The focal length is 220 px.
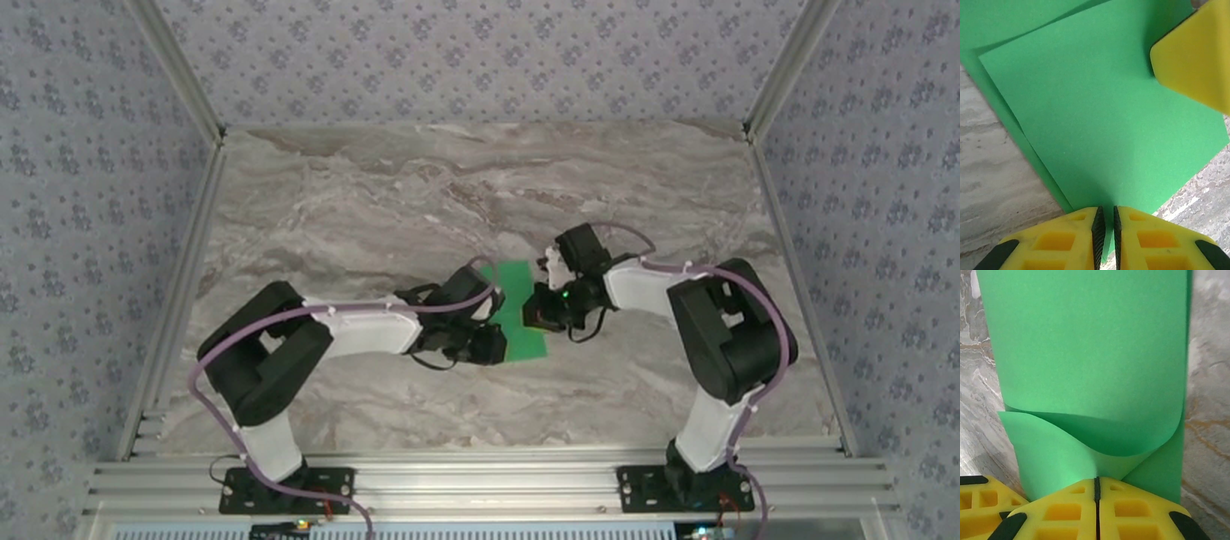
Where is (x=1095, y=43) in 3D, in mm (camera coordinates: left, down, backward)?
(0, -33, -79)

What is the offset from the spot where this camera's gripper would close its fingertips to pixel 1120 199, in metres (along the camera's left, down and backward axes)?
(-0.006, -0.007, -0.003)

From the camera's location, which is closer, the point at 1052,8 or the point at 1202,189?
the point at 1052,8

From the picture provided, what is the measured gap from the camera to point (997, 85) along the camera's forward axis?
6.9cm

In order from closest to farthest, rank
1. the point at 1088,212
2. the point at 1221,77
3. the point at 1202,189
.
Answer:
the point at 1221,77, the point at 1088,212, the point at 1202,189

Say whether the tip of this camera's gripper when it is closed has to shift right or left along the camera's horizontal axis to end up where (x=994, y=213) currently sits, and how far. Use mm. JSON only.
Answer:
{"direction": "left", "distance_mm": 39}

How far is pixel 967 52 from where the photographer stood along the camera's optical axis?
0.07m

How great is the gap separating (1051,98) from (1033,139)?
15 mm

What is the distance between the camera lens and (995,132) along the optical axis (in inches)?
2.82

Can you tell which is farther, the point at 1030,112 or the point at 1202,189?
the point at 1202,189

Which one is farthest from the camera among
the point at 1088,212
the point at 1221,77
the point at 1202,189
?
the point at 1202,189

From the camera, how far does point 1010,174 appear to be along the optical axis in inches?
2.97

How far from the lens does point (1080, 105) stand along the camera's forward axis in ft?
0.26

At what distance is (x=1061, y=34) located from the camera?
74mm

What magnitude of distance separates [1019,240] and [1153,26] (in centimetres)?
9.1

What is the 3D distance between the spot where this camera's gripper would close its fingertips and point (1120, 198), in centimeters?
1.0

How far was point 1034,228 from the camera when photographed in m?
0.07

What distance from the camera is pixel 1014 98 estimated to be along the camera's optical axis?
0.07m

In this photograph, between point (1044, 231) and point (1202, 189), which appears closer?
point (1044, 231)

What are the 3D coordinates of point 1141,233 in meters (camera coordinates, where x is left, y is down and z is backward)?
(-0.014, 0.030, -0.067)

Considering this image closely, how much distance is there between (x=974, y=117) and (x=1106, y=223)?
0.07m

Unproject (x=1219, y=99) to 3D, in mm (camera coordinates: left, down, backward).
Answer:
(-37, -11, -64)

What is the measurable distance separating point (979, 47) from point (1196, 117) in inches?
3.74

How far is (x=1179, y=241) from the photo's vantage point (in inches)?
2.37

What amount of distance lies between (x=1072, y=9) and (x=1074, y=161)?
5.3 cm

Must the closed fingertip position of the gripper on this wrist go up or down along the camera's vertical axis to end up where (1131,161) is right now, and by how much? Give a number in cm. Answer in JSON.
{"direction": "up", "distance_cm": 2.4}
